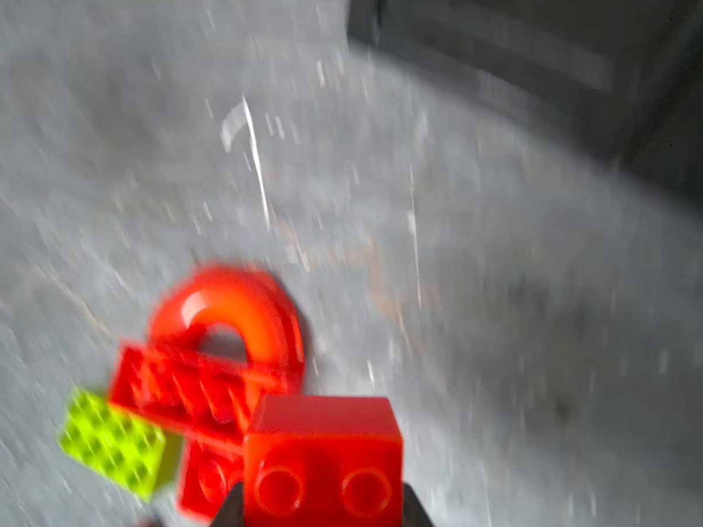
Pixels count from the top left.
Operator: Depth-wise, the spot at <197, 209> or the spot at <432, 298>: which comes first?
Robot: It looks like the spot at <432, 298> is nearer.
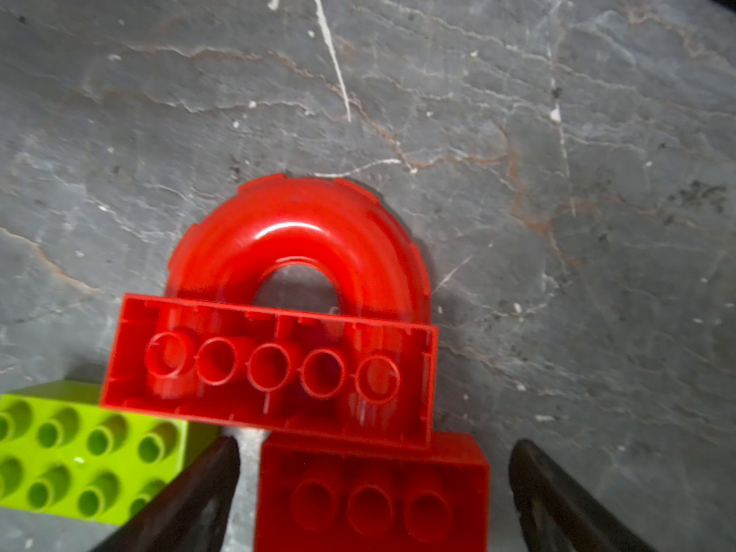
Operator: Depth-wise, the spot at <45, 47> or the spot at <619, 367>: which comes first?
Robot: It looks like the spot at <619, 367> is nearer.
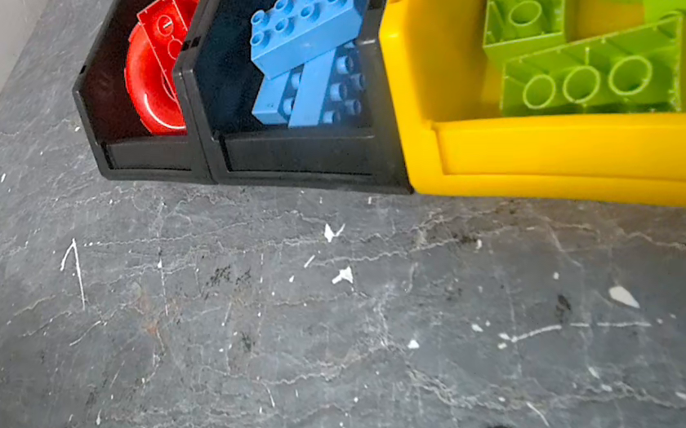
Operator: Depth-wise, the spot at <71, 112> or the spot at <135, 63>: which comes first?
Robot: It looks like the spot at <135, 63> is nearer.
